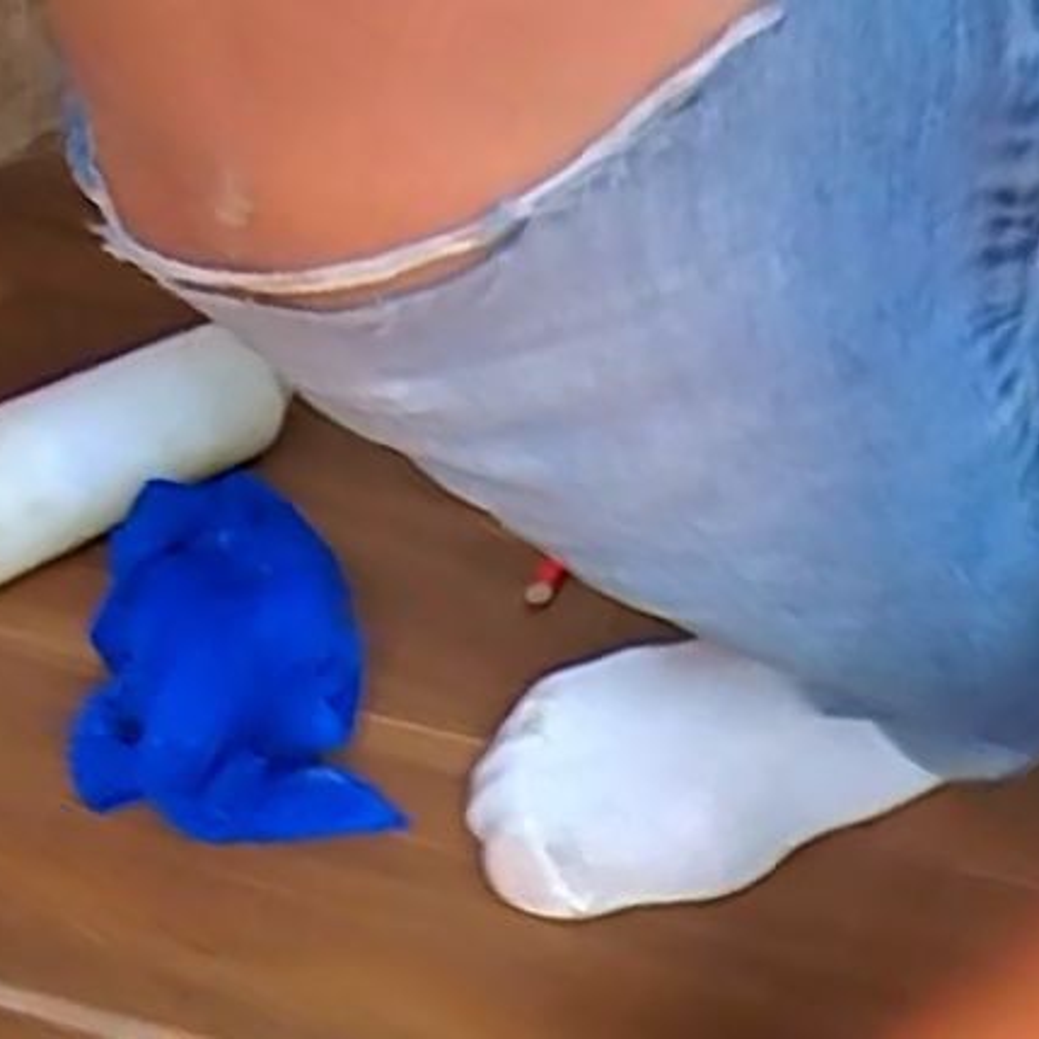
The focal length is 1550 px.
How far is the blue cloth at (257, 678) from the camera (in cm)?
53.3
